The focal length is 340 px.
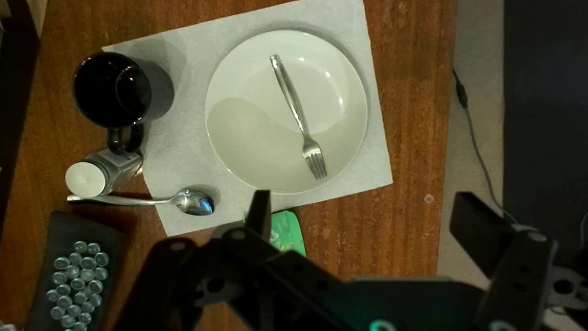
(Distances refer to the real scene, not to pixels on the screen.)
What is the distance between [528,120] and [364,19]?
1.174m

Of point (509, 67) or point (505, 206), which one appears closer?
point (509, 67)

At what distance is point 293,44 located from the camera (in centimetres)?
44.4

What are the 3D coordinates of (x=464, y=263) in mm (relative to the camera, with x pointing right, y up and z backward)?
(738, -424, -1481)

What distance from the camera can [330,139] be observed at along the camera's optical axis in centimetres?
48.5

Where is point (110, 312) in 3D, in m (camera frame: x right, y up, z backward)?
(-0.292, -0.229, -0.529)

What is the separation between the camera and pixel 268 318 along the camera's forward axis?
0.099 metres

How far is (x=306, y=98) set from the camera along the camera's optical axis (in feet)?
1.550

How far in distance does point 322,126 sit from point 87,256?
0.388m

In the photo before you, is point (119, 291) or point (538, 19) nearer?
point (119, 291)

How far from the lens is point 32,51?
1.400 ft

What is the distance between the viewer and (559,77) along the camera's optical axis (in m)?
1.281

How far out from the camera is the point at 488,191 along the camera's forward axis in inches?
54.00

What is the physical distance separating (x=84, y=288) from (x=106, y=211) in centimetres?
12.1

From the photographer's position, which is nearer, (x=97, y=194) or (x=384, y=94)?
(x=97, y=194)

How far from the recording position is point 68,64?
1.456 ft

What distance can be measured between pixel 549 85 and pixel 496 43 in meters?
0.272

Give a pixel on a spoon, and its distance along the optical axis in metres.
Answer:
(193, 202), 0.474 metres

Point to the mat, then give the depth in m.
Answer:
(183, 147), 0.474 m
